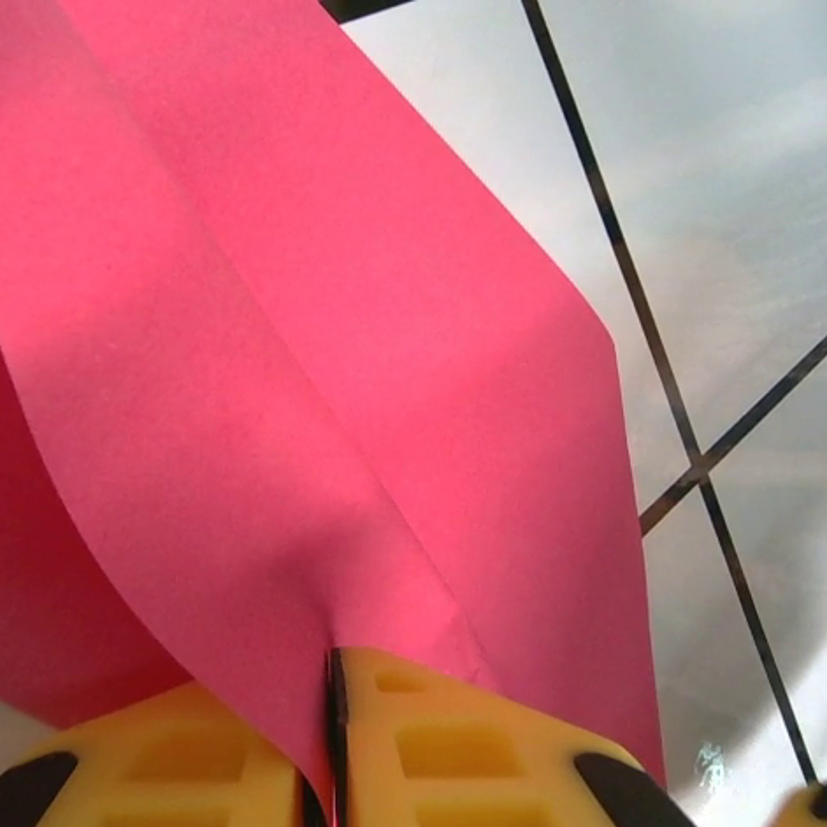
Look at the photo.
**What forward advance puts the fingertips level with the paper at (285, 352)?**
0.016m

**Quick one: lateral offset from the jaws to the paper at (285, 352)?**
Left 0.005m

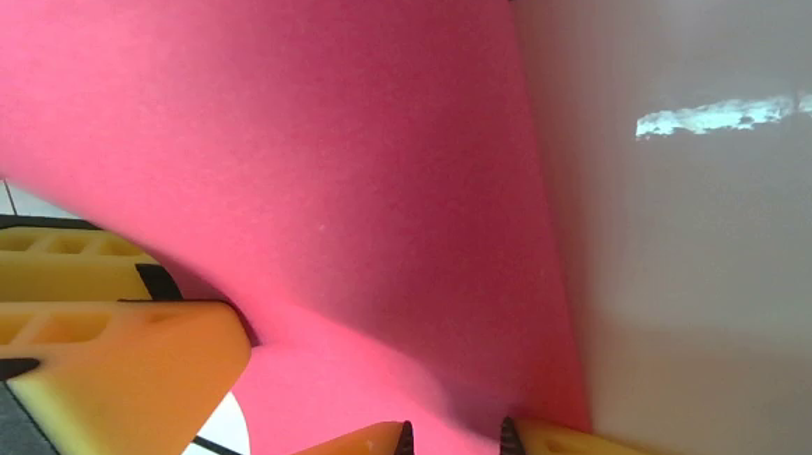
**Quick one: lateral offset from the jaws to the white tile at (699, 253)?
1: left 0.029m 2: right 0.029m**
2

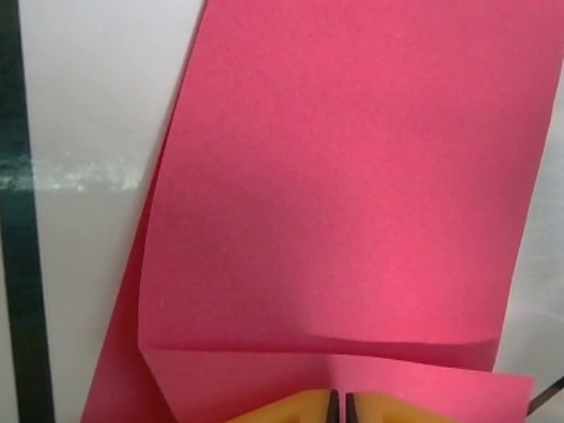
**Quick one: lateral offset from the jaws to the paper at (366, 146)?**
Right 0.004m

